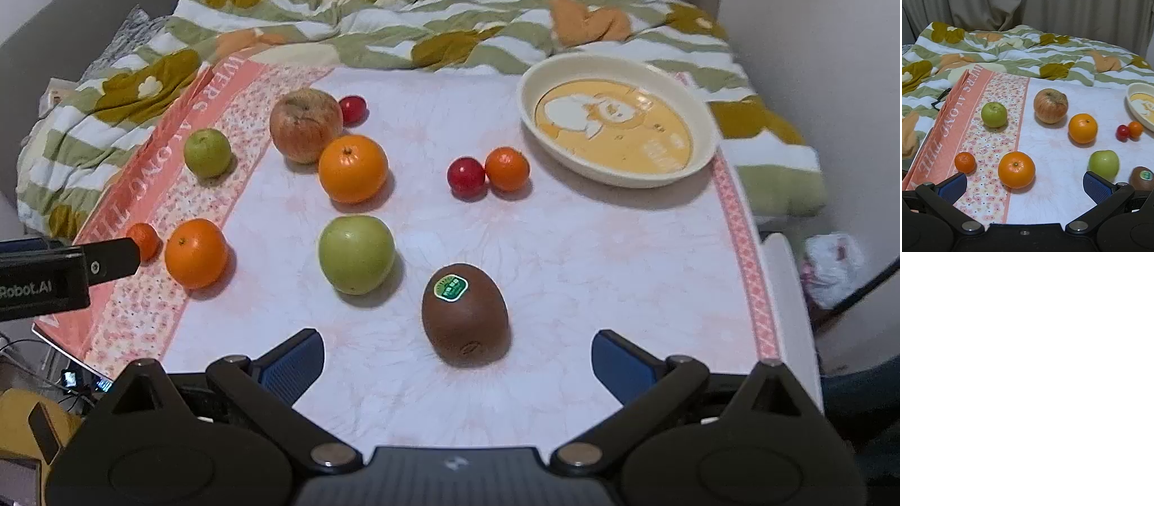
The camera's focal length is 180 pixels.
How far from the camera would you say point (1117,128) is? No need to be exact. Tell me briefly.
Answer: That's 35 centimetres.
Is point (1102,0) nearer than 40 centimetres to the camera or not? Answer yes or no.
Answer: no
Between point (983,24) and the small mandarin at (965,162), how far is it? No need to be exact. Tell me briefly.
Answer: Straight line: 136 centimetres.
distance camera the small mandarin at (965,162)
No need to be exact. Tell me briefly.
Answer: Looks like 28 centimetres.
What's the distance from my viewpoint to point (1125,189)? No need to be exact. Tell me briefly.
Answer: Roughly 9 centimetres.
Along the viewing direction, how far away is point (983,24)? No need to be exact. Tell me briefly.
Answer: 127 centimetres, roughly.
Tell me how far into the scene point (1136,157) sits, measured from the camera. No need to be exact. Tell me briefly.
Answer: Estimated at 32 centimetres.
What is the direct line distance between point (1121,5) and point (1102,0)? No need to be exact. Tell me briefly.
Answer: About 18 centimetres.
